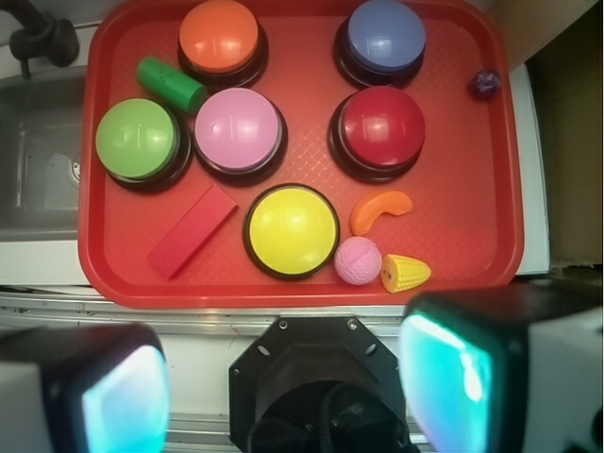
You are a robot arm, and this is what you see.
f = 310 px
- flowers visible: No
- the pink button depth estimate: 28.4cm
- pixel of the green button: (x=138, y=140)
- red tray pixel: (x=453, y=160)
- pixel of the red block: (x=192, y=231)
